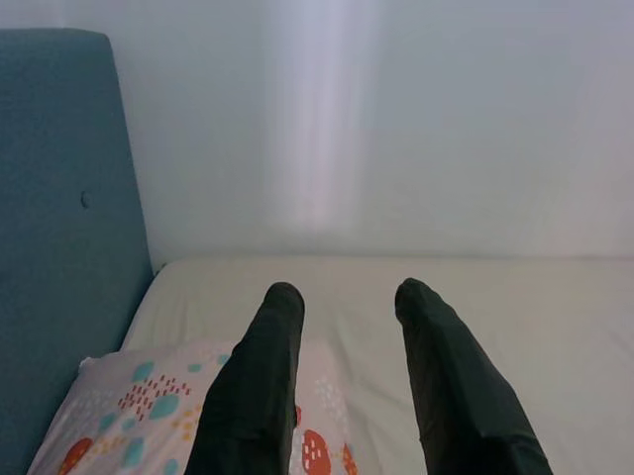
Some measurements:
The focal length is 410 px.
How far off is the spot at pixel 145,394 from whoever took this picture in mm?
Approximately 435 millimeters.
What depth would a depth sensor at the camera report for the spot at pixel 283,107 in mm?
Around 781 millimeters.
Need to know how much deeper the spot at pixel 469,269 is than the spot at pixel 271,123. Use mm.
Around 153 millimeters deeper.
What distance separates the spot at pixel 283,107 from the spot at pixel 271,123 in mm?
That's roughly 38 millimeters.
What's the z-distance of the spot at pixel 444,157 from the camera in mm?
It's about 860 millimeters away.
Taking the spot at pixel 162,411 as the reference, how far behind it is the spot at pixel 145,209 in depth in mm?
That's about 422 millimeters.
How long would a straight line from the spot at pixel 469,269 to the spot at pixel 162,411 be in mm?
About 742 millimeters apart.
What's the distance between the spot at pixel 145,209 and the spot at pixel 145,394 in mm?
Estimated: 491 millimeters.
